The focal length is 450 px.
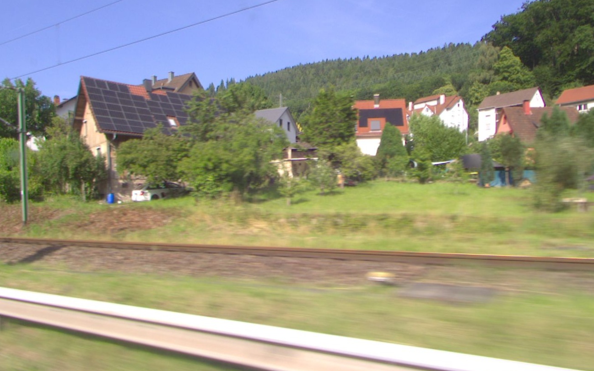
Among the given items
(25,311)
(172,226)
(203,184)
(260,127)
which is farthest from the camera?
(260,127)

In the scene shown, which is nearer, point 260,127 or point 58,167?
point 260,127

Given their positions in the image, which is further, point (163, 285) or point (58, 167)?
point (58, 167)

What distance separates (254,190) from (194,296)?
2903cm

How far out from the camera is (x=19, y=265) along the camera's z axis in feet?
30.9

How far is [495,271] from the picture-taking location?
6522 mm

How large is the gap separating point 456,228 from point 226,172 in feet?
41.7

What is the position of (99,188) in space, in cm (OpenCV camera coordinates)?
(-1496, 23, 3383)

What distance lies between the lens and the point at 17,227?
24.2m

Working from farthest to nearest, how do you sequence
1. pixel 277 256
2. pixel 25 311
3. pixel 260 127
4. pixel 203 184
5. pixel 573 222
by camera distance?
pixel 260 127, pixel 203 184, pixel 573 222, pixel 277 256, pixel 25 311

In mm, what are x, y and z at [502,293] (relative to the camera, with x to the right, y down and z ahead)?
(2486, 1255, 5382)

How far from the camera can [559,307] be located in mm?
4786

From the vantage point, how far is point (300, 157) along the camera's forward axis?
44.9m

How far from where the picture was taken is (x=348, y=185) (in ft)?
117

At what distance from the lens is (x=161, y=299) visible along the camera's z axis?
234 inches

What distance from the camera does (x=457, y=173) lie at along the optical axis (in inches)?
1089

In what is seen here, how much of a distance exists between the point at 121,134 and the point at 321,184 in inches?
638

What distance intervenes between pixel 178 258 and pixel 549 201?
1466 cm

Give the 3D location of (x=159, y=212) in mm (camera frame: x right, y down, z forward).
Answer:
(-6630, 1232, 21602)

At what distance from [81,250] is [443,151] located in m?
54.3

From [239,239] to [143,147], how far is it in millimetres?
16243

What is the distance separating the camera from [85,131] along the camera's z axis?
38.3 m

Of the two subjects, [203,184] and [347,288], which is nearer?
[347,288]
